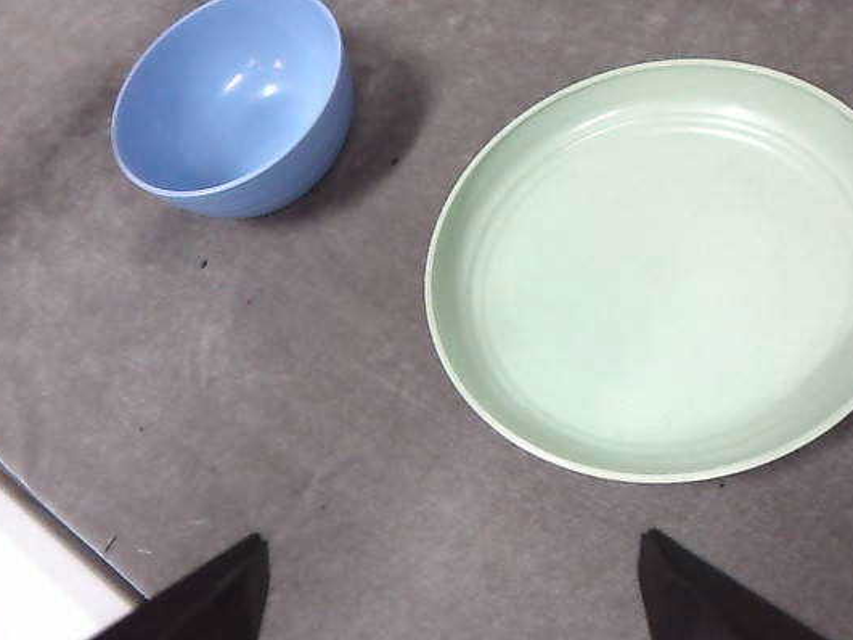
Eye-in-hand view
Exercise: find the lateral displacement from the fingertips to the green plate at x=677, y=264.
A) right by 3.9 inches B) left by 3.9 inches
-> A
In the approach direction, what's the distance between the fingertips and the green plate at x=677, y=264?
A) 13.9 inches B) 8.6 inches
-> B
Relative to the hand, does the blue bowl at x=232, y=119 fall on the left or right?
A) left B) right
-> A
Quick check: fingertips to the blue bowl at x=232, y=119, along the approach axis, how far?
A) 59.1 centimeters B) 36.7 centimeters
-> B
